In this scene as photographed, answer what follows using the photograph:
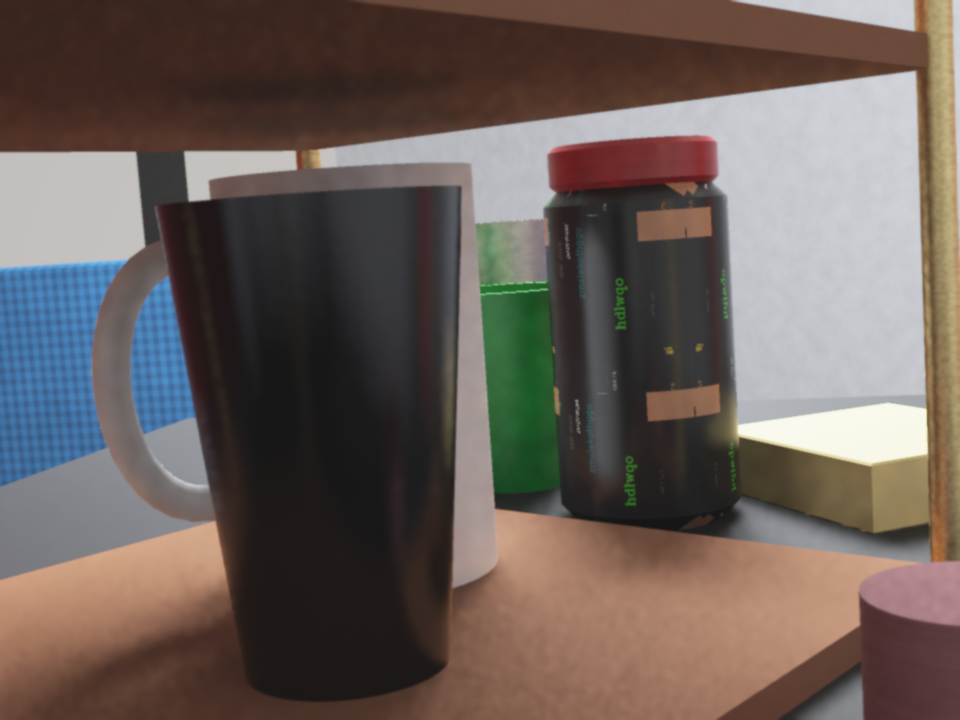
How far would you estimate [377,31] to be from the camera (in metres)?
0.197

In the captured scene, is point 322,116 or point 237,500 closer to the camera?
point 237,500

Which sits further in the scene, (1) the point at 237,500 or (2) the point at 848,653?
(2) the point at 848,653

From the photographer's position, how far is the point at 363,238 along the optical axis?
25.0 centimetres

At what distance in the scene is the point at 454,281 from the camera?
272 mm

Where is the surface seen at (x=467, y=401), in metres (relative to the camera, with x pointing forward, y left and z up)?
(0.347, 0.003, -0.011)

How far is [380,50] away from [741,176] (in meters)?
4.335

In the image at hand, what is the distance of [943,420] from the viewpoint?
0.324 meters

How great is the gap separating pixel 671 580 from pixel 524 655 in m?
0.065

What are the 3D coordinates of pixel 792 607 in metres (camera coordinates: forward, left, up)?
(0.308, -0.076, -0.060)

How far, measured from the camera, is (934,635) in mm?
196

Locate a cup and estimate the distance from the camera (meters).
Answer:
[327,425], 0.255 meters

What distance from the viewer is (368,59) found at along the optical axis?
229mm

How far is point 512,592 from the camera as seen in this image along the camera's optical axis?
1.102 ft

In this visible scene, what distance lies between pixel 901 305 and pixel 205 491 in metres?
3.975

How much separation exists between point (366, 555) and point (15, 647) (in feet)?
0.370

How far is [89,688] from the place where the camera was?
0.935ft

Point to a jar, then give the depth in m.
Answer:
[642,332], 0.409 m
